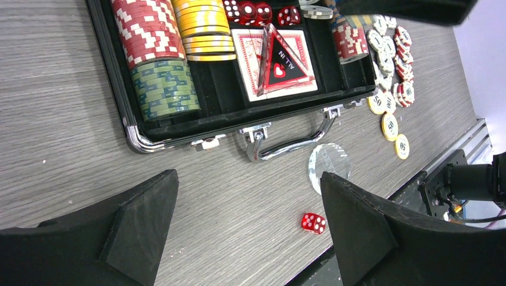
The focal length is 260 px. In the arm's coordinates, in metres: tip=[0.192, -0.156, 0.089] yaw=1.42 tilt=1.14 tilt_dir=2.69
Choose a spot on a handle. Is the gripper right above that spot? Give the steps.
Handle: pixel (255, 132)
Spot straight below the gripper: (195, 179)
Error right in the image: about 0.040 m
Error up in the image: about 0.039 m
Image right, in the arm's axes = (cos(yaw), sin(yaw)) = (cos(1.42), sin(1.42)) = (0.150, 0.989)
Image up, in the arm's axes = (-sin(yaw), cos(yaw)) = (-0.989, 0.150)
Move = error right * image right + error up * image up = 0.040 * (0.150, 0.989) + 0.039 * (-0.989, 0.150) = (-0.033, 0.045) m
Goal = tip + move = (0.192, -0.156) + (-0.033, 0.045) = (0.159, -0.111) m
Length of the move = sqrt((-0.033)^2 + 0.045^2) = 0.056 m
Lined up (within 0.02 m)? 0.056 >= 0.02, so no
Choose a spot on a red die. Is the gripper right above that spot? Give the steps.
Red die: pixel (289, 15)
Spot straight below the gripper: (195, 179)
Error right in the image: about 0.082 m
Error up in the image: about 0.169 m
Image right, in the arm's axes = (cos(yaw), sin(yaw)) = (cos(1.42), sin(1.42)) = (0.150, 0.989)
Image up, in the arm's axes = (-sin(yaw), cos(yaw)) = (-0.989, 0.150)
Move = error right * image right + error up * image up = 0.082 * (0.150, 0.989) + 0.169 * (-0.989, 0.150) = (-0.155, 0.106) m
Goal = tip + move = (0.192, -0.156) + (-0.155, 0.106) = (0.037, -0.050) m
Length of the move = sqrt((-0.155)^2 + 0.106^2) = 0.188 m
Lined up (within 0.02 m)? 0.188 >= 0.02, so no
